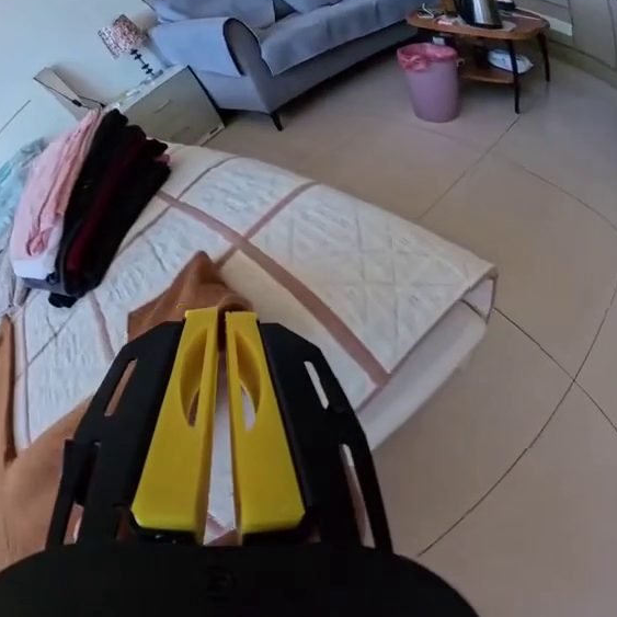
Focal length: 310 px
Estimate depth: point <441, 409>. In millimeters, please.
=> Relative to the camera, point <441, 409> sits at a depth of 784 mm.
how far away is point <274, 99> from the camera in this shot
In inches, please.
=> Measured from the camera, point <274, 99> is 59 in away.
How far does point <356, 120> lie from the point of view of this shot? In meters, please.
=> Point <356, 120> has a depth from the camera of 1.52 m.
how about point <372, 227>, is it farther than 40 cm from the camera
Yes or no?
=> no
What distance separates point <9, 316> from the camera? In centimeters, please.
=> Relative to the camera, point <9, 316> sits at a depth of 49 cm.
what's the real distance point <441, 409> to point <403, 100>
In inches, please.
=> The Euclidean distance from point <441, 409> to point <403, 100> measures 63 in.
